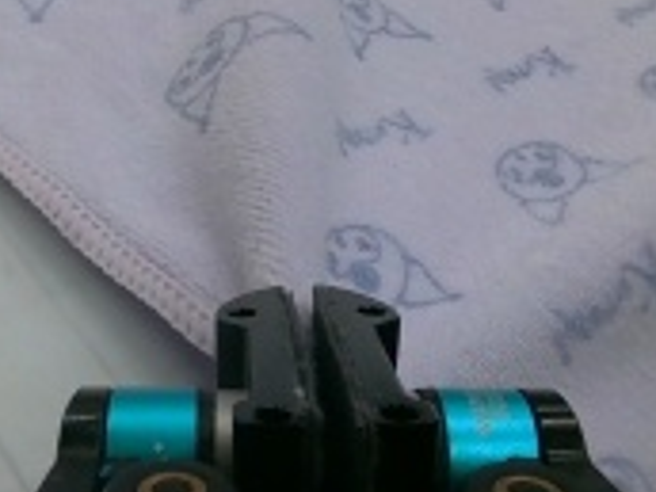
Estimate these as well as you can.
### Checking: how far is the surface at [383, 291] from my camera right now?
It's about 12.9 cm away.

### Is the surface at [32, 238] nearer to the point the photo was taken from than the surface at [623, 51]? Write 1 for yes and 0 for no.
1

### I'd like to know the distance between the surface at [383, 291] and the surface at [551, 257].
Best guess: 3.2 cm.

### I want the one farther from the camera, the surface at [551, 257] or the surface at [432, 123].
the surface at [432, 123]

